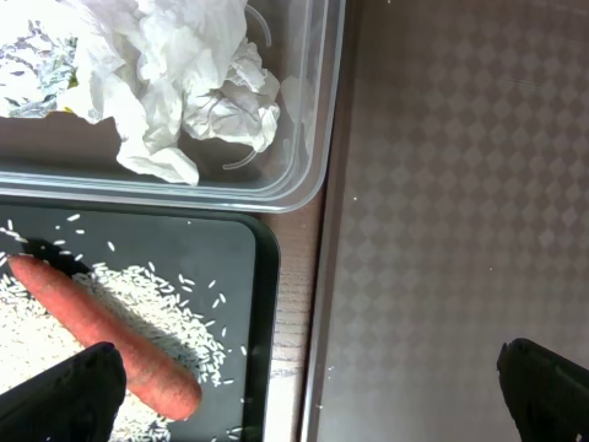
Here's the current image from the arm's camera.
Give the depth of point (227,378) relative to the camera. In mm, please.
262
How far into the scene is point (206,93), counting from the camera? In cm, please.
18.9
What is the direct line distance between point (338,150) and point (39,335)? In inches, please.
8.3
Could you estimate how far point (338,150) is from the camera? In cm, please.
25.5
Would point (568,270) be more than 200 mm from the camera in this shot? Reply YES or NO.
YES
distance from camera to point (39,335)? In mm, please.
239
